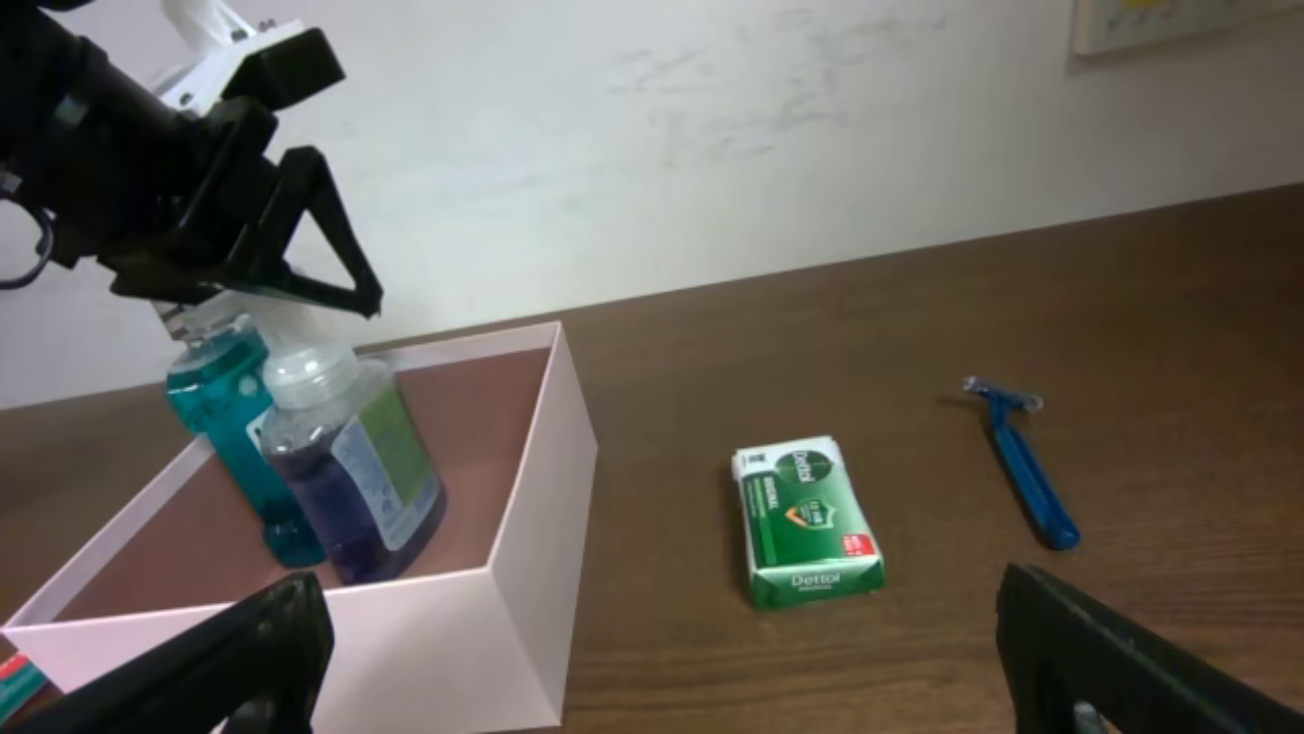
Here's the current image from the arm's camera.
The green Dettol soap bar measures 5cm across.
